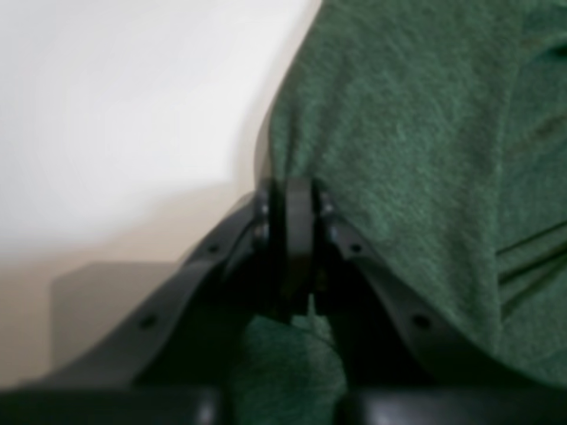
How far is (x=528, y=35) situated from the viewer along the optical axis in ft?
0.419

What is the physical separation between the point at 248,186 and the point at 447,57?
0.301ft

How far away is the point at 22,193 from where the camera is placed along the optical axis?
0.111 m

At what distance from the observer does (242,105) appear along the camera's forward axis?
11.7 cm

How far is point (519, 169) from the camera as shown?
0.432 ft

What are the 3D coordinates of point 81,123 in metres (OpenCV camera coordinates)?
(-0.068, -0.030, 0.110)

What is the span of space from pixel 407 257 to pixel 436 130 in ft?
0.167

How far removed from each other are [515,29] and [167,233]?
6.13 inches

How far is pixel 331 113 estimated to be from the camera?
0.116 m

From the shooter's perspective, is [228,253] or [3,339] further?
[3,339]

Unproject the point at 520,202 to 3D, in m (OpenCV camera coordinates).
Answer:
(0.101, -0.004, 0.134)

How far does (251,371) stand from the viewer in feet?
0.397

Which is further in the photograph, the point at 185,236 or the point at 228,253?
the point at 185,236

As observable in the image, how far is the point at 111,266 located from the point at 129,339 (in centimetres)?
7.2

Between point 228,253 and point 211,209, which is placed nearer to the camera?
point 228,253

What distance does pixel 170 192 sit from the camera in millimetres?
118

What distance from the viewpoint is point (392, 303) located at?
65 mm

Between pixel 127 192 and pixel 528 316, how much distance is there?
0.170m

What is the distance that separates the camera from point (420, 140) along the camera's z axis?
124 mm

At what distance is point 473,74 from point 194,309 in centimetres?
13.2

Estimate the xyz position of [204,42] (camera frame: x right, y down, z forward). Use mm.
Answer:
(-27, -59, 112)
